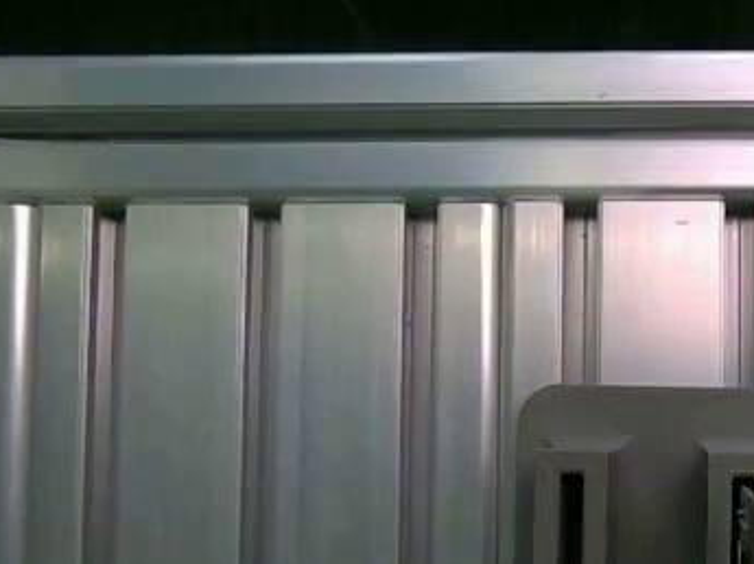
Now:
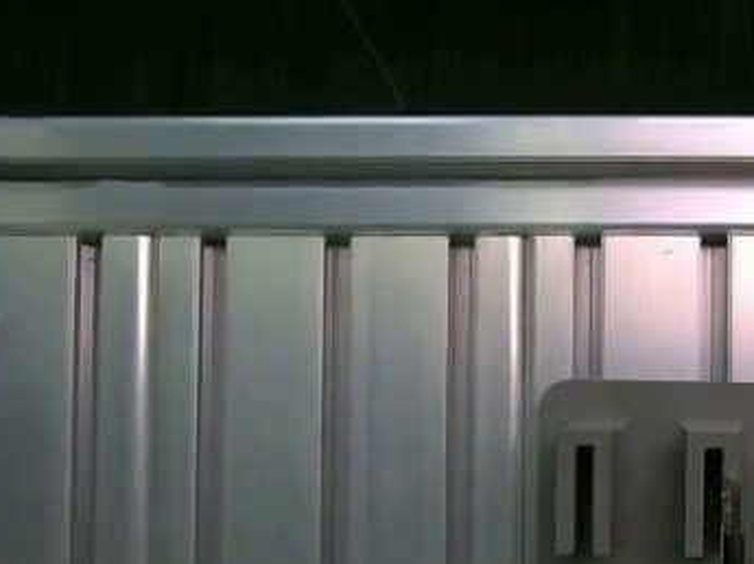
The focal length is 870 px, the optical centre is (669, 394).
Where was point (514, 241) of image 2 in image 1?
[488, 209]
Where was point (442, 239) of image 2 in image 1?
[396, 207]
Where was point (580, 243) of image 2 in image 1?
[572, 213]
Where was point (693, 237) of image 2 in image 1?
[716, 203]
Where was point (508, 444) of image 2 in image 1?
[478, 472]
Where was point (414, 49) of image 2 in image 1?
[417, 49]
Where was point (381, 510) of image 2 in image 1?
[316, 554]
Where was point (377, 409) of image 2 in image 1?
[311, 425]
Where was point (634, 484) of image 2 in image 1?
[640, 522]
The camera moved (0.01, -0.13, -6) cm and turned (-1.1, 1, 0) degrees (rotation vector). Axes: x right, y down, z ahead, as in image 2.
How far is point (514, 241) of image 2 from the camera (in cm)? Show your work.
Match in image 1: (488, 209)
Lens distortion: small
Corrected for the turn = (488, 209) rotated by (1.1, -1, 0) degrees = (471, 191)
Disparity in y = 191 - 241 = -50 px
Pixels from centre = 191 - 394 = -203 px
Depth = (focal length * move down - pixels from centre * move ahead) / disparity = (870 * (-0.13) - (-203) * (-6)) / (-50) = (-113.1 - 1218) / (-50) = -1331.1 / (-50) = 26.6 cm
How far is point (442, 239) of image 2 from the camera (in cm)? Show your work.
Match in image 1: (396, 207)
Lens distortion: small
Corrected for the turn = (396, 207) rotated by (1.1, -1, 0) degrees = (378, 188)
Disparity in x = 378 - 442 = -64 px
Pixels from centre = 378 - 669 = -291 px
Depth = (focal length * move right - pixels from centre * move ahead) / disparity = (870 * 0.01 - (-291) * (-6)) / (-64) = (8.7 - 1746) / (-64) = -1737.3 / (-64) = 27.1 cm
